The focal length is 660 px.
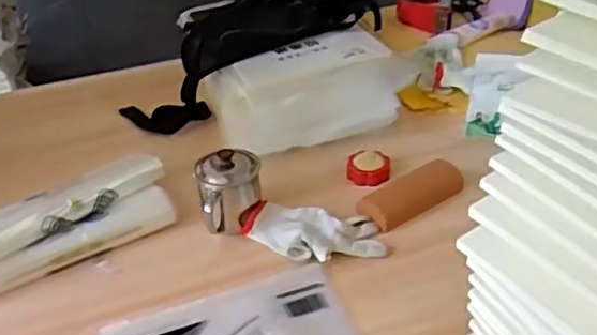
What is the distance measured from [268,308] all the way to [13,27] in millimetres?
2259

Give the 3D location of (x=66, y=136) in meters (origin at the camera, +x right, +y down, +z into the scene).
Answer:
(-0.383, -0.051, 1.096)

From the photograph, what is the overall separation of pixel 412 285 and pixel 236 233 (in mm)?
245

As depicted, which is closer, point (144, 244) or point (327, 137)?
point (144, 244)

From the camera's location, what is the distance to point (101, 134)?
3.641ft

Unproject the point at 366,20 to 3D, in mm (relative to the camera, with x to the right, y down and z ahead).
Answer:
(133, -288, 1303)

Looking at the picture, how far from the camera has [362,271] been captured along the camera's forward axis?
2.747 ft

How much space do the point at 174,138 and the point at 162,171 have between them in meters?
0.160

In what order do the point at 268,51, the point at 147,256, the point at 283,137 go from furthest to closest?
the point at 268,51, the point at 283,137, the point at 147,256

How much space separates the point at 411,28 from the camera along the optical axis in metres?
1.348

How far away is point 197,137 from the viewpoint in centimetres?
109.6

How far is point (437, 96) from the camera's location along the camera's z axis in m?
1.150

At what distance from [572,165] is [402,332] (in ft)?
1.056

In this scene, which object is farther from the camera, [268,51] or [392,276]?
[268,51]

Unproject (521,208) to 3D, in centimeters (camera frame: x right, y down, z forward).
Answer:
(19.1, 3.5, 56.9)

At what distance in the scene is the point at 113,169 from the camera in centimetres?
95.0

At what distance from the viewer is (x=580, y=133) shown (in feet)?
1.658

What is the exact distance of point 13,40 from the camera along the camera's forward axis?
2490mm

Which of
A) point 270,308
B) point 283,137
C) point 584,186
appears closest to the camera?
point 584,186

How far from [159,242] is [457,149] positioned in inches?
19.04

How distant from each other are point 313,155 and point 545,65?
55.1 centimetres

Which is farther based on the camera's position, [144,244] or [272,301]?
[144,244]

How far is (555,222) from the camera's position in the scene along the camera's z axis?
0.541 meters
